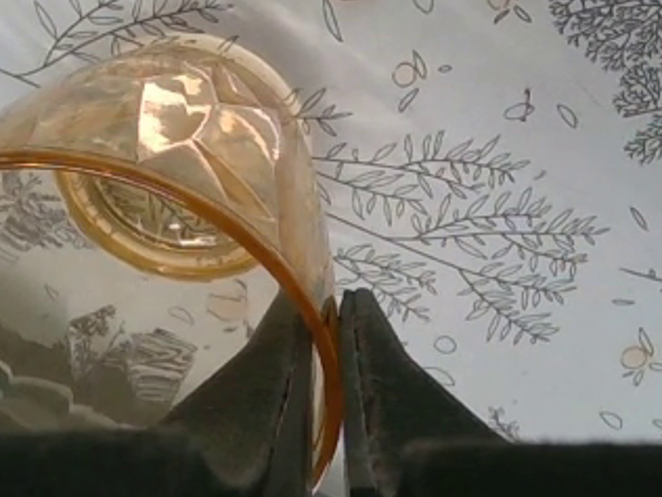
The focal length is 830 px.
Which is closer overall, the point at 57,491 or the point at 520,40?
the point at 57,491

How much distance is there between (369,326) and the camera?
121 mm

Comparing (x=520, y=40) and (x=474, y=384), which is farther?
(x=474, y=384)

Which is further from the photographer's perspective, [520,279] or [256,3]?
[520,279]

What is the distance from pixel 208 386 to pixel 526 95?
0.133 m

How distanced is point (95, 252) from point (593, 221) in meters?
0.132

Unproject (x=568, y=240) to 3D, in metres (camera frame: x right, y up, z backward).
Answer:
(0.064, 0.002, -0.222)

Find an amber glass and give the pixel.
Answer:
[65, 265]

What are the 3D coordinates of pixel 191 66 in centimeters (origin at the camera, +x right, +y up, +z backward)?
(-3.3, 4.3, -19.3)

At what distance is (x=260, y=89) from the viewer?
0.657 ft

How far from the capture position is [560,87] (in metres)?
0.200

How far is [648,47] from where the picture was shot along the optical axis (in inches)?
7.67

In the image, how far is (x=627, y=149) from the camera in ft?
0.684

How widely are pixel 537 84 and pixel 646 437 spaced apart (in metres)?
0.122

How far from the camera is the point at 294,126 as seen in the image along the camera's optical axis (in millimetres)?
205

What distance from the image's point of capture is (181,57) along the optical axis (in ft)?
0.638

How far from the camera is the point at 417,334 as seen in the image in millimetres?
237

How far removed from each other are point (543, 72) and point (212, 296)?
0.344 ft
